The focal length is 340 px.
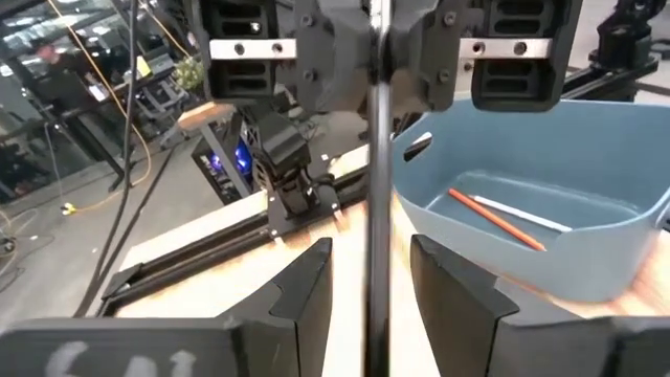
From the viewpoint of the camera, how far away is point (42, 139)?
384.0cm

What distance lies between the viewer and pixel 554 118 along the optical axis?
393 millimetres

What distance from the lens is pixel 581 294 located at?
0.998 feet

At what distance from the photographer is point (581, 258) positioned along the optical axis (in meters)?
0.268

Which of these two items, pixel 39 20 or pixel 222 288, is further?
pixel 39 20

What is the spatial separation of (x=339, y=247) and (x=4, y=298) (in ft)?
11.990

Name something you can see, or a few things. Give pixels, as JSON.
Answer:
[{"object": "shaft", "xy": [378, 241]}]

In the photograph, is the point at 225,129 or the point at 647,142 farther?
the point at 225,129

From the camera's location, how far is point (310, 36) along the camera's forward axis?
6.27 inches

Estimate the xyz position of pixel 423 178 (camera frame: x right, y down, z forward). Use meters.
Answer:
(0.122, -0.019, 0.487)

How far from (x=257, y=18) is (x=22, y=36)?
4696 millimetres

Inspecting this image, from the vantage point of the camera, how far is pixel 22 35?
3.365 meters

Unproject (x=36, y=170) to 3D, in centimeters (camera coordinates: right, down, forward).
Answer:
(-359.9, -25.4, 398.7)

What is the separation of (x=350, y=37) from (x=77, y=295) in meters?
3.075

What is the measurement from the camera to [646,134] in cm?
32.9

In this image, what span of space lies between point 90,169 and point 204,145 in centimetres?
276.3

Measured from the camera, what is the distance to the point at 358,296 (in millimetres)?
423

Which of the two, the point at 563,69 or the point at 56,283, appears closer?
the point at 563,69
